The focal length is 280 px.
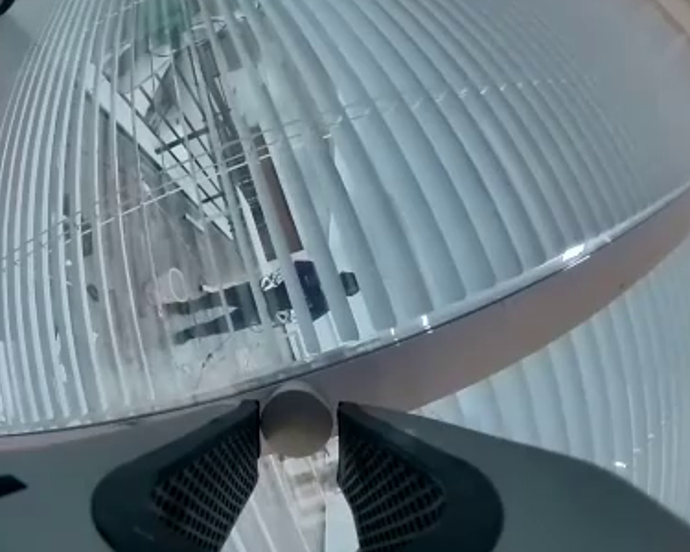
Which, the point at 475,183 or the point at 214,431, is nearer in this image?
the point at 214,431

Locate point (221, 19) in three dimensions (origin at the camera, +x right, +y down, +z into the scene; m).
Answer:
(-0.109, -0.255, 0.194)

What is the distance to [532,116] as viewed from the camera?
0.185 m

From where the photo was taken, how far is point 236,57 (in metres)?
0.182

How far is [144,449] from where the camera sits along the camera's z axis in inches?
2.09

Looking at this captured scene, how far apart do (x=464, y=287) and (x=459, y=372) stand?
0.146 feet

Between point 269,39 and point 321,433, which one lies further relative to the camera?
point 269,39

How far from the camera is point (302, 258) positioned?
0.150m

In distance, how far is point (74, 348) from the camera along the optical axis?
0.122 meters

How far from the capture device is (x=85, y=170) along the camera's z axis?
0.486ft

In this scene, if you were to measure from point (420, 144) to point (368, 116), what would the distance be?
39mm

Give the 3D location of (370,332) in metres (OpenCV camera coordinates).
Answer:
(0.013, 0.028, 0.139)

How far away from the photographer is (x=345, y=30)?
19.6 centimetres

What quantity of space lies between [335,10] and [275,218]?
224mm

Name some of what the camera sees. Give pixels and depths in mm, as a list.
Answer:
- round knob (299, 422): 106 mm

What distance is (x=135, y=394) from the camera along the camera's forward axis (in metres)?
0.121

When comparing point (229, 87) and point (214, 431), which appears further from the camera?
point (229, 87)

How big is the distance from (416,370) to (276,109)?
0.185 metres
